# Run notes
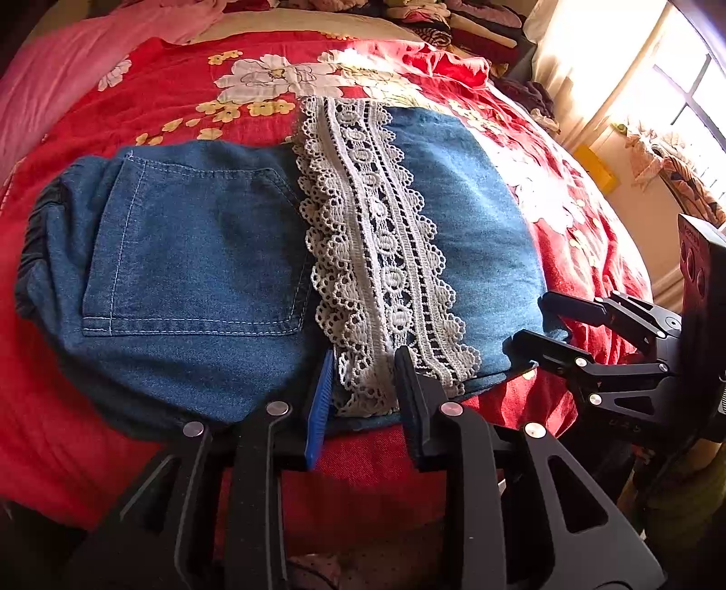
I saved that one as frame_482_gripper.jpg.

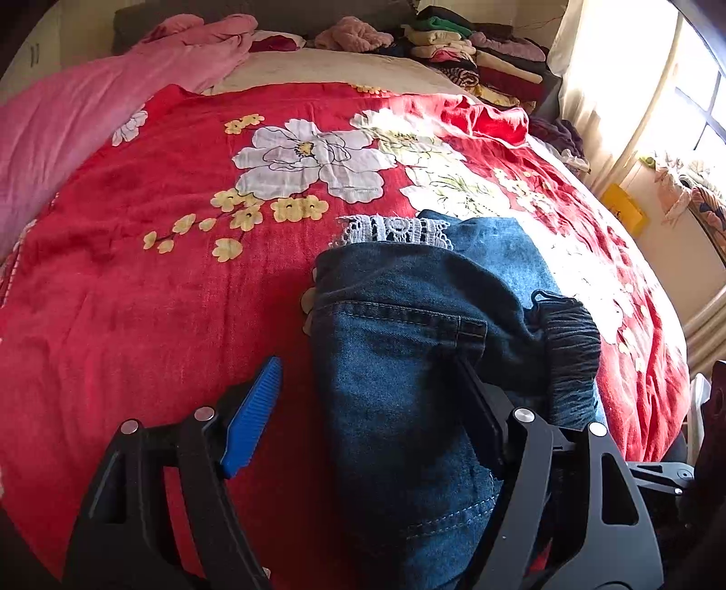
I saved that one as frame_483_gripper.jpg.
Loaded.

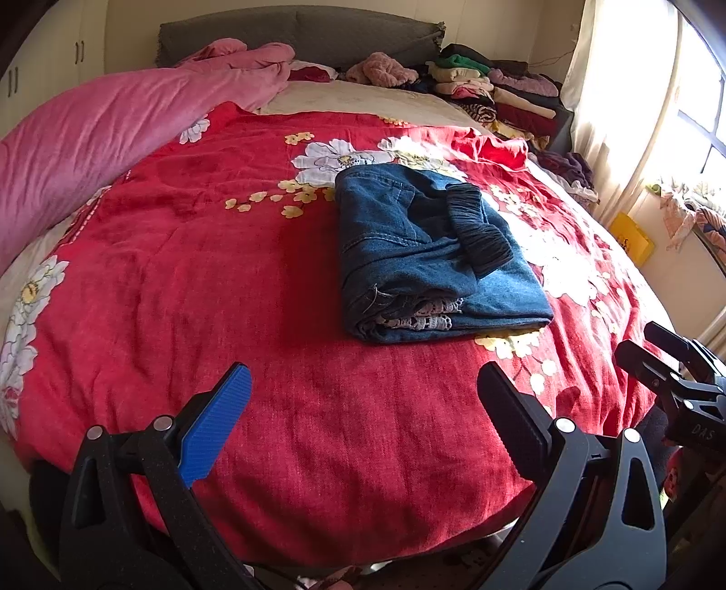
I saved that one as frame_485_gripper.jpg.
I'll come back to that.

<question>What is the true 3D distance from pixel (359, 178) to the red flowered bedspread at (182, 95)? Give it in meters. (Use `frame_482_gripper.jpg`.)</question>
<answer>around 0.248 meters</answer>
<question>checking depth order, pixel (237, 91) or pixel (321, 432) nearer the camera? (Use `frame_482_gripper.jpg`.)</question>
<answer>pixel (321, 432)</answer>
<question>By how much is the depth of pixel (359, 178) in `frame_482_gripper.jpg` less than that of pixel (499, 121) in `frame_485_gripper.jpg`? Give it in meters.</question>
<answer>1.249 meters</answer>
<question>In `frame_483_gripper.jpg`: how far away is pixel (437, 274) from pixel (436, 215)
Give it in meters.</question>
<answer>around 0.083 meters</answer>
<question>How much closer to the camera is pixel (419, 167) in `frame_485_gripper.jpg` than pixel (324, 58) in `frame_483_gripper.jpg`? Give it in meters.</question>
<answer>0.458 meters</answer>
